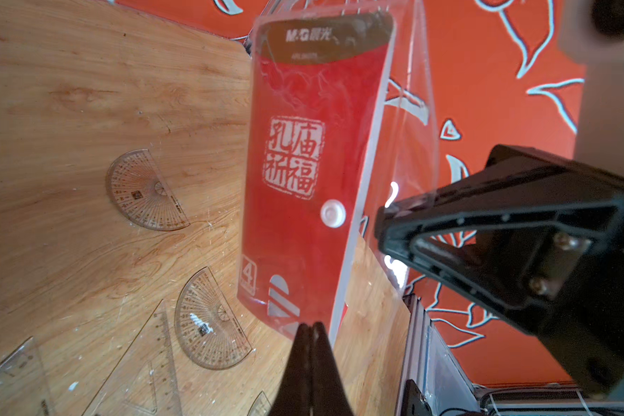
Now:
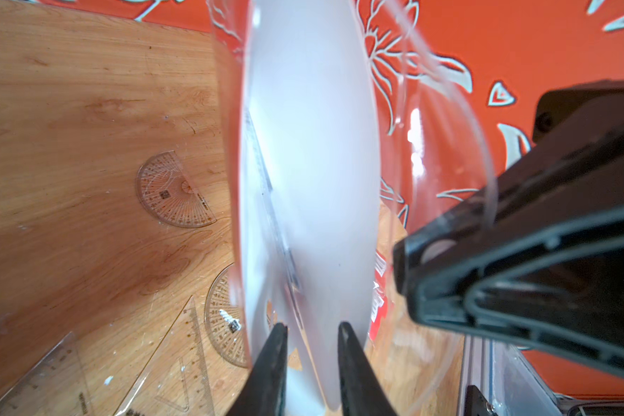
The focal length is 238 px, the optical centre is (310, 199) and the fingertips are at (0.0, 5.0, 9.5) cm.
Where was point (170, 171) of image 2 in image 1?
[143, 170]
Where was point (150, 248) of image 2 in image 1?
[121, 250]
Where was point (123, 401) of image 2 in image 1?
[89, 406]
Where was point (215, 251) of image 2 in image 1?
[187, 255]
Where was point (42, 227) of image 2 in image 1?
out of view
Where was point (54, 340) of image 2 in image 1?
[12, 346]
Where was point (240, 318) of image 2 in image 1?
[210, 322]
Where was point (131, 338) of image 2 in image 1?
[98, 343]
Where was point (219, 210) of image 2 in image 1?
[192, 213]
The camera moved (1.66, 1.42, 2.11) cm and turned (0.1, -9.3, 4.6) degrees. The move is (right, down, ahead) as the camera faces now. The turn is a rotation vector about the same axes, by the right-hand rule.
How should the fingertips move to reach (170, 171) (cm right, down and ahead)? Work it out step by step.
Same point in image 1: (143, 170)
Lens distortion: small
With the camera's turn undone = (143, 170) rotated by (-0.1, 9.3, -4.6) degrees = (194, 184)
Shift in x = 194 − 170 = 24 px
Pixels from centre = 194 − 310 = -116 px
Depth = (focal length × move right − pixels from centre × move ahead) / shift = (238 × 1.66 − (-116) × 2.11) / 24 = (395.08 − (-244.76)) / 24 = 639.84 / 24 = 26.7 cm
Right of the camera ≈ -15.8 cm
Down from the camera ≈ -3.0 cm
Offset = (right, down, depth) − fingertips = (-15.8, -3.0, 26.7) − (0.0, 5.0, 9.5) = (-15.8, -8.0, 17.2) cm
If I closed now, would that point be between the fingertips? no
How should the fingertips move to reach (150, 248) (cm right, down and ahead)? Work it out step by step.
Same point in image 1: (121, 250)
Lens distortion: small
With the camera's turn undone = (121, 250) rotated by (-0.1, 9.3, -4.6) degrees = (181, 257)
Shift in x = 181 − 150 = 31 px
Pixels from centre = 181 − 310 = -129 px
Depth = (focal length × move right − pixels from centre × move ahead) / shift = (238 × 1.66 − (-129) × 2.11) / 31 = (395.08 − (-272.19)) / 31 = 667.27 / 31 = 21.5 cm
Right of the camera ≈ -14.5 cm
Down from the camera ≈ 4.1 cm
Offset = (right, down, depth) − fingertips = (-14.5, 4.1, 21.5) − (0.0, 5.0, 9.5) = (-14.5, -0.9, 12.0) cm
If I closed now, would that point be between the fingertips? no
